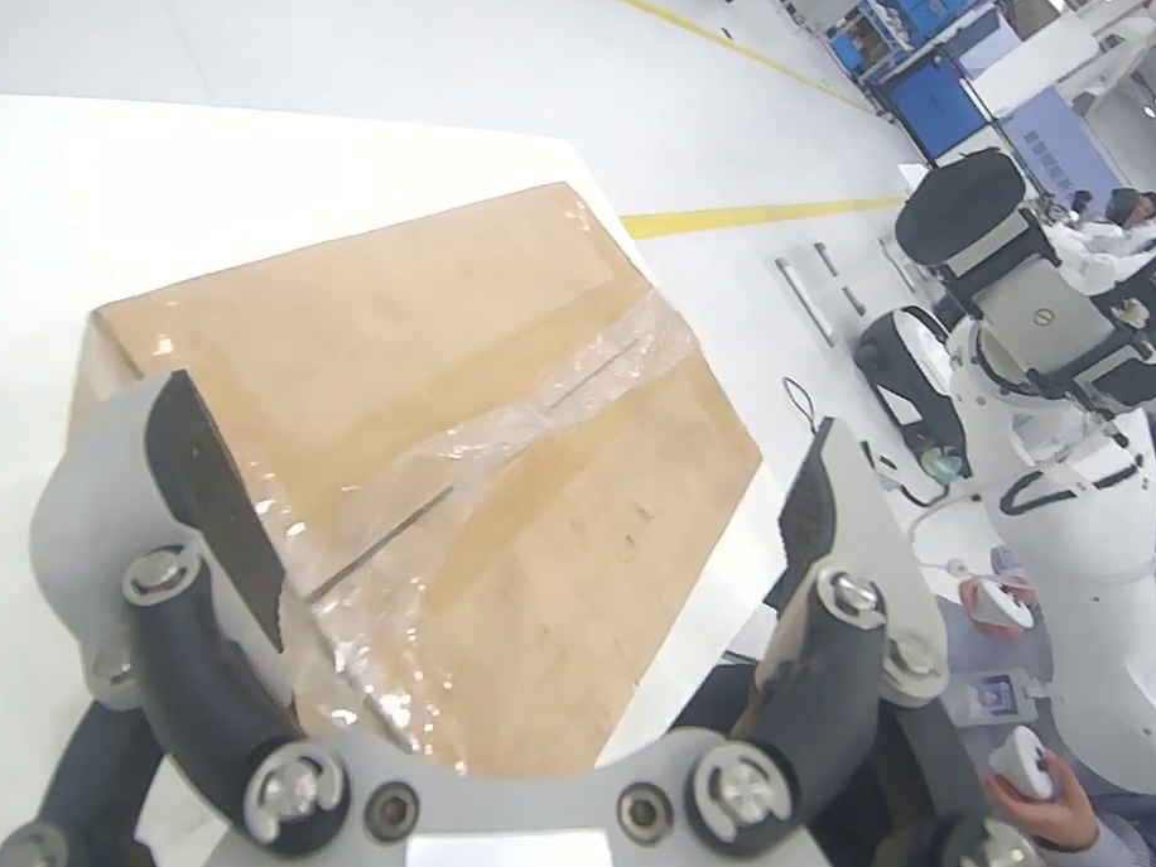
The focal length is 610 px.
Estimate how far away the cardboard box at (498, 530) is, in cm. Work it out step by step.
Physical size: about 23.3 cm
Endpoints: (288, 253), (628, 701)
Apparent size = sqrt((628 - 288)^2 + (701 - 253)^2) = 562 px
Distance = focal length * physical size / apparent size = 610 * 23.3 / 562 = 25.3 cm
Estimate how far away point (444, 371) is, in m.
0.26
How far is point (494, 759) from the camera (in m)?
0.20
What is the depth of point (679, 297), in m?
2.18
